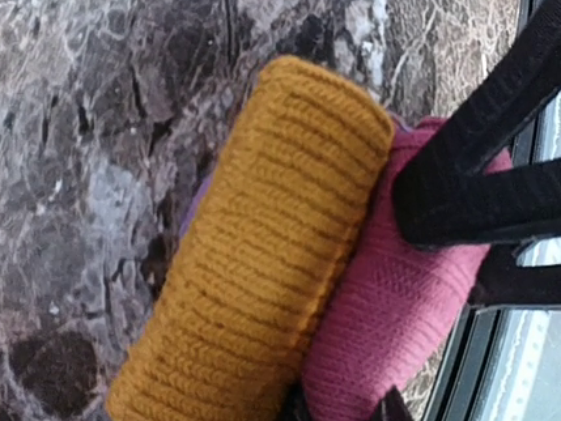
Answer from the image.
Q1. Within 0.02 m, is the end effector aimed at the pink sock? Return a boolean.
A1. false

Q2. For this image, determine the depth of the pink sock. Tell me briefly.
A2. It's 0.080 m away.

